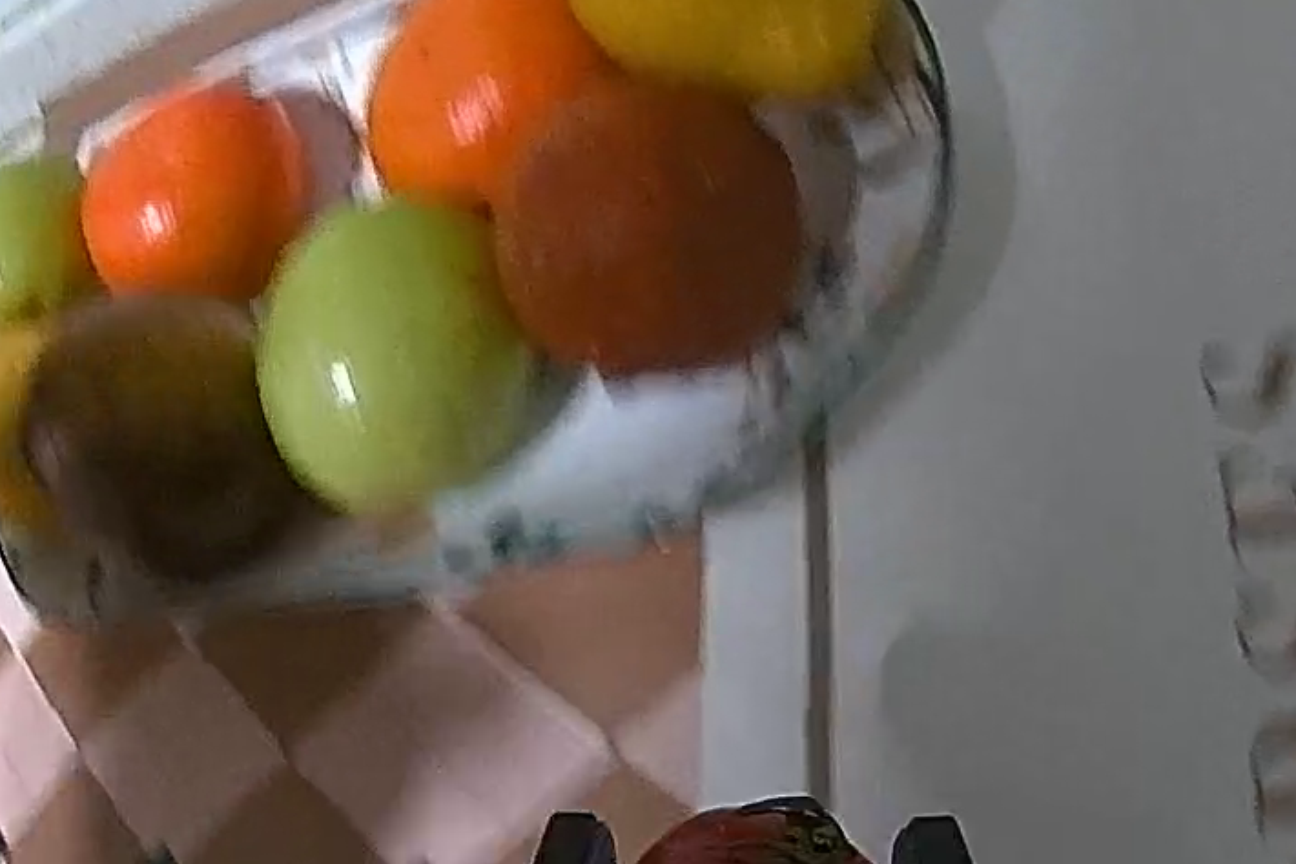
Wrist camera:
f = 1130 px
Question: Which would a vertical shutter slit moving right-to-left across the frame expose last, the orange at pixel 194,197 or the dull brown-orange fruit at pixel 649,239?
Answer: the orange

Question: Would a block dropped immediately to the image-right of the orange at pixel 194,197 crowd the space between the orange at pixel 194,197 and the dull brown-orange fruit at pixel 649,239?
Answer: yes

